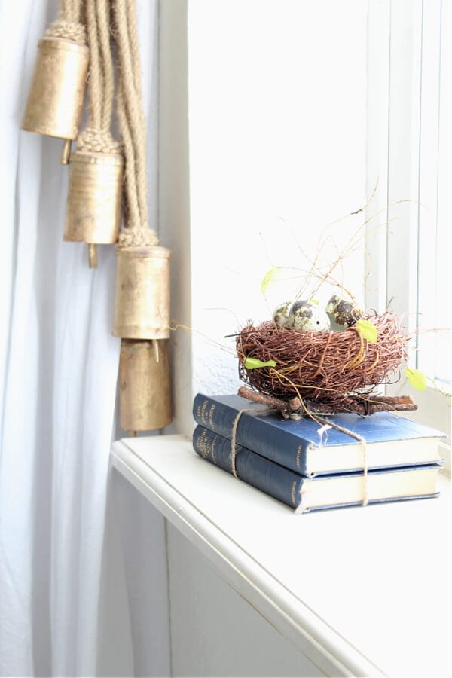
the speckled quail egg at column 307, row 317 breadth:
0.024 m
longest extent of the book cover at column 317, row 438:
0.194 m
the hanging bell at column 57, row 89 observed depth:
1.045 m
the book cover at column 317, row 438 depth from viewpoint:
0.876 m
